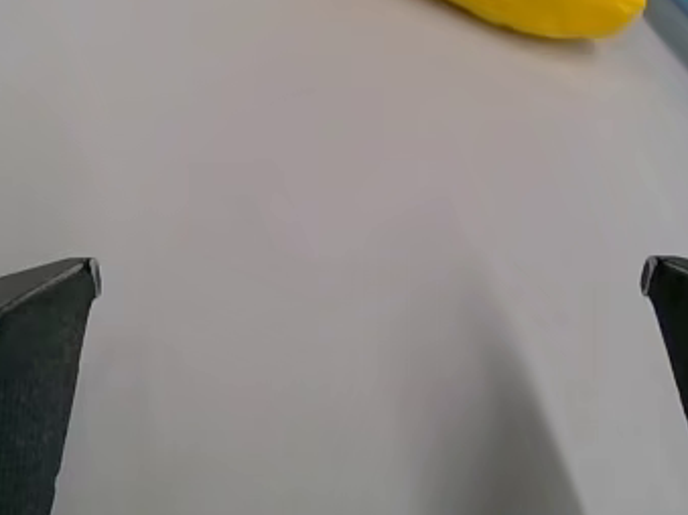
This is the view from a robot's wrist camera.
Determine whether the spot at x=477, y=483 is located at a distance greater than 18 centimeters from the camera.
no
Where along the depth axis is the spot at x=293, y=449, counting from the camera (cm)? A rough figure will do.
about 12 centimeters
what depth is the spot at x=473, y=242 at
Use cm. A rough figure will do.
about 16 centimeters
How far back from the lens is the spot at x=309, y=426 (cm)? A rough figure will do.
about 12 centimeters
